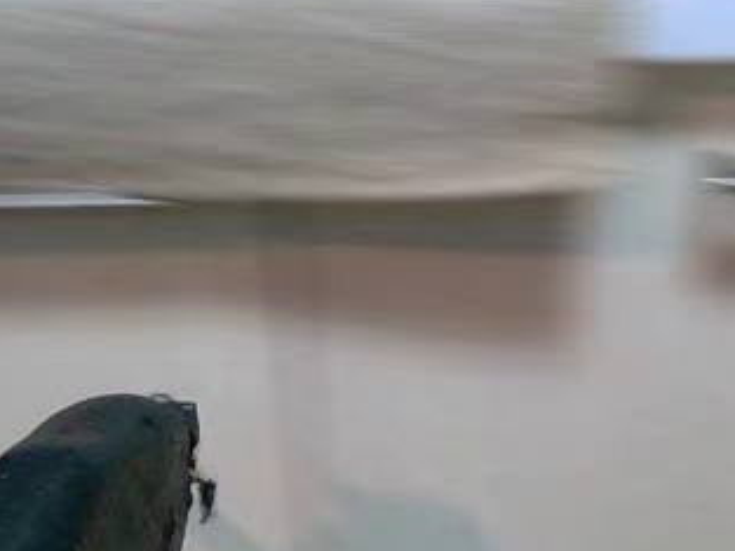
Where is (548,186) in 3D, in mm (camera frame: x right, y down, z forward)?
(75, -37, 394)

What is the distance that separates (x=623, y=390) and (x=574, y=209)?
0.105 m

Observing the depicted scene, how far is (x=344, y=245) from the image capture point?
1.439ft

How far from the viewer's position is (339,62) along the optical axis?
1.207 feet

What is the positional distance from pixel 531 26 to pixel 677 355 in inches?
7.27

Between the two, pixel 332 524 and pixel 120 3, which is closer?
pixel 120 3

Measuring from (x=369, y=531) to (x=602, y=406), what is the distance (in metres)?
0.147

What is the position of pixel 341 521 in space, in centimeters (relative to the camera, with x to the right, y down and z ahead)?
(-1.4, 13.5, 52.0)

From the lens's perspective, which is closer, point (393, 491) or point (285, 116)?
point (285, 116)

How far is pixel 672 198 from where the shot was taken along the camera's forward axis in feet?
1.384

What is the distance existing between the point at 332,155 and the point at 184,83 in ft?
0.201

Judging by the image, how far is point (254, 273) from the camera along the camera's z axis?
445 mm

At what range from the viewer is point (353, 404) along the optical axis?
1.579 ft

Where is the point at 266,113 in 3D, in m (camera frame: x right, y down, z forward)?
(-0.038, -0.062, 0.375)

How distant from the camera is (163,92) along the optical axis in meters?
0.373

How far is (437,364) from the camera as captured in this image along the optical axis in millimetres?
469

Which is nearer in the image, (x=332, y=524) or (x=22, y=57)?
(x=22, y=57)

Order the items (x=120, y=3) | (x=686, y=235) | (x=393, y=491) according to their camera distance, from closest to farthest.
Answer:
(x=120, y=3), (x=686, y=235), (x=393, y=491)

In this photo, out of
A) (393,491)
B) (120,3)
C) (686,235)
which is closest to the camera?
(120,3)

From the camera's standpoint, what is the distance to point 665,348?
460mm

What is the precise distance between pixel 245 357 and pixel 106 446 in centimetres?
38.9

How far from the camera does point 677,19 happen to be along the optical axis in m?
0.382
